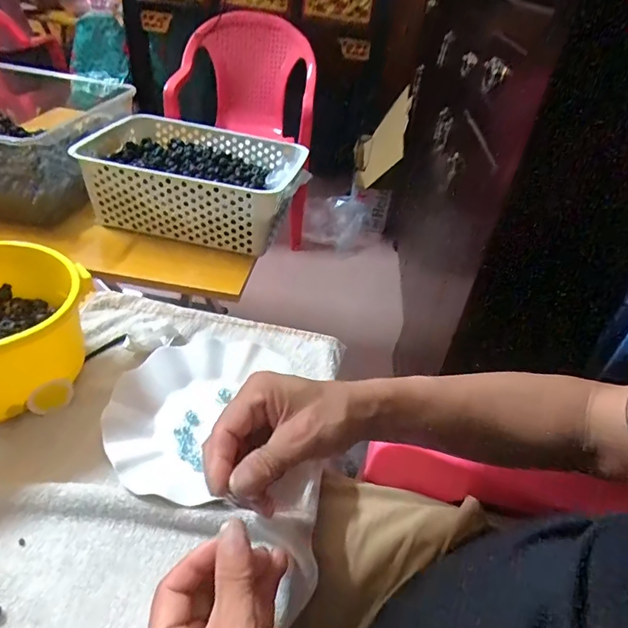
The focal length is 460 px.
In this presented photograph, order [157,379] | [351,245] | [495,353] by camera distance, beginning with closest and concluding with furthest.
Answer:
[157,379] → [495,353] → [351,245]

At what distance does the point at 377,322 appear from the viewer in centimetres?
164.3

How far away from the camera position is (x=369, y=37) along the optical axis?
159.8 cm

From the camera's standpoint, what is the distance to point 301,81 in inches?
60.45

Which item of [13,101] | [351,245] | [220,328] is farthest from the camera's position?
[13,101]

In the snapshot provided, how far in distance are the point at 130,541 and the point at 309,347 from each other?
0.26m

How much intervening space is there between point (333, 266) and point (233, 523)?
1.30 metres

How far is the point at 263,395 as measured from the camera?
1.036 feet

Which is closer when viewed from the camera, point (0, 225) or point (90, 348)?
point (90, 348)

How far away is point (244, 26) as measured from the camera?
1491 millimetres

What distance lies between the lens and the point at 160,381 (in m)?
0.47

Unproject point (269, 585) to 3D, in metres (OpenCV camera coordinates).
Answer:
(-0.028, 0.171, 0.291)

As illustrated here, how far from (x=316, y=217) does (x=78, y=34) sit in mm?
1043

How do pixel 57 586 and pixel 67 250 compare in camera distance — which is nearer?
pixel 57 586

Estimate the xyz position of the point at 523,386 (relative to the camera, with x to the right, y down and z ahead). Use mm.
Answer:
(181, 63, 401)

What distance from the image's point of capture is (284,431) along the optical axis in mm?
311

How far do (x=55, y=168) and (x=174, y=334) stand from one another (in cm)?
38.5

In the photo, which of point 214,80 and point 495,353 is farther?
point 214,80

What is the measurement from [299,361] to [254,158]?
0.42 meters

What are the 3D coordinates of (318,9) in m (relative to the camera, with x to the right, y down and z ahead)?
(0.016, -1.046, 1.592)

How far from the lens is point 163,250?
69.9cm

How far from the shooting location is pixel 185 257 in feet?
2.28

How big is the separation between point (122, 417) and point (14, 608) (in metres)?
0.15
